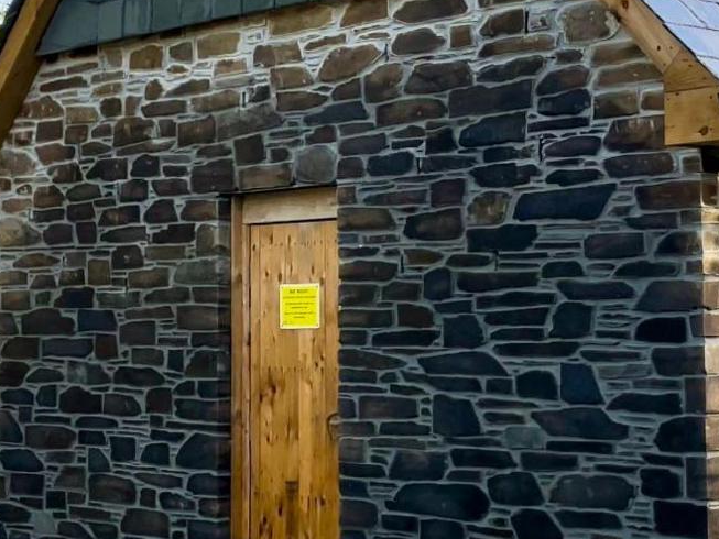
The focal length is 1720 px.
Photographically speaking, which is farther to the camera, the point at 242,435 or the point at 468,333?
the point at 242,435

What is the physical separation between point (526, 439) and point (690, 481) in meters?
0.92

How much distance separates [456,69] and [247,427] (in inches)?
96.2

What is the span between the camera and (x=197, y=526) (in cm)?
928

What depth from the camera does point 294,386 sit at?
29.3ft

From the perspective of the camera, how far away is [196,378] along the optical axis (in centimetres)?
929

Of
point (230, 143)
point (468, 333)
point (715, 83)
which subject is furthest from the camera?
point (230, 143)

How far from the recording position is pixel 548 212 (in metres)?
7.34

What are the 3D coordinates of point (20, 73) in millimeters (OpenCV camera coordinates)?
(-1991, -1169, 10464)

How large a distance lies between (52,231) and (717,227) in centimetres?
480

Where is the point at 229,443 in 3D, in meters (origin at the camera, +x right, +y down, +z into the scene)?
(-0.67, 0.91, 9.23)

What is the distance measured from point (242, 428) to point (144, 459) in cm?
71

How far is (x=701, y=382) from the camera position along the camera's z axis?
6.67 meters

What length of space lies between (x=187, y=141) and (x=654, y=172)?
330 cm

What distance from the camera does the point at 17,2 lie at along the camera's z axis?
33.6 feet

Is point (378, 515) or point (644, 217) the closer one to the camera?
point (644, 217)

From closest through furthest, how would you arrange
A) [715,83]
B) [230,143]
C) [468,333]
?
[715,83]
[468,333]
[230,143]

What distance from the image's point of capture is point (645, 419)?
688cm

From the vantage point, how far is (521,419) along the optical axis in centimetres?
743

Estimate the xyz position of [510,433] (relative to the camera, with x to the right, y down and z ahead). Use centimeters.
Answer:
(65, 71, 748)

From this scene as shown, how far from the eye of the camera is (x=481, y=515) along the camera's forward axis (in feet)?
25.0

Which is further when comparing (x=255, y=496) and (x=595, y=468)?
(x=255, y=496)

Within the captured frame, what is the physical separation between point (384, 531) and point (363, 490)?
0.76 ft
